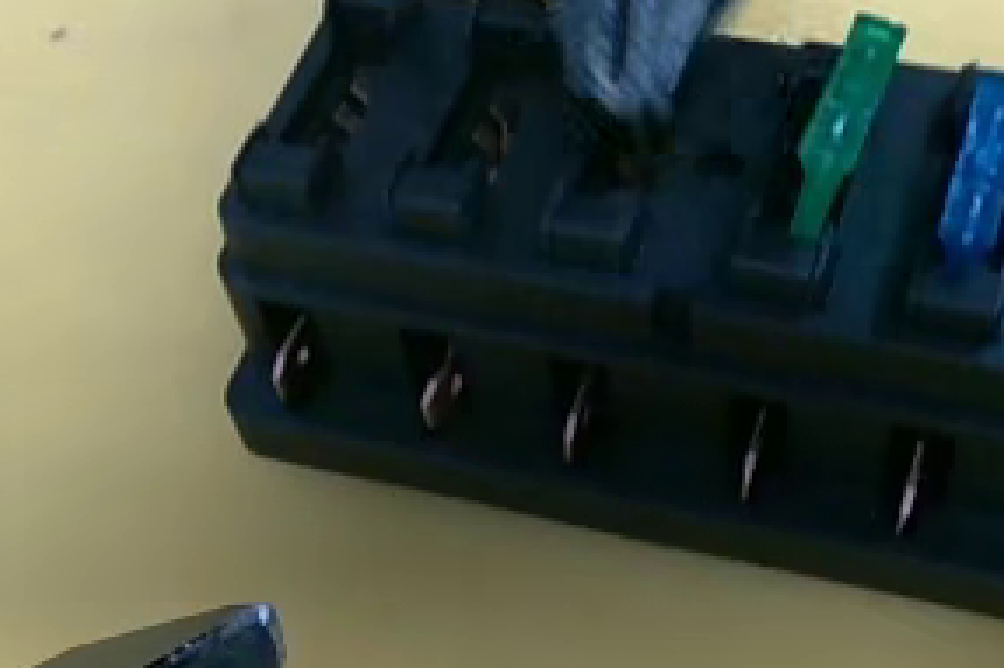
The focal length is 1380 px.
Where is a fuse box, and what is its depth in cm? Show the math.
Pixel: (732, 351)
Endpoints: (700, 545), (809, 43)
Apparent size = √((809 - 700)² + (545 - 43)²) = 514 px
Real size ≈ 5.3 cm
Distance from the camera = focal length × real size / apparent size = 1380 × 5.3 / 514 = 14.2 cm
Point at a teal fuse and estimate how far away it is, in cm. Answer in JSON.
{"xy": [848, 131], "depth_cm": 12.8}
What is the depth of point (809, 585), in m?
0.14
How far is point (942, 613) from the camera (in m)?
0.14
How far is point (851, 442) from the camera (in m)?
0.13
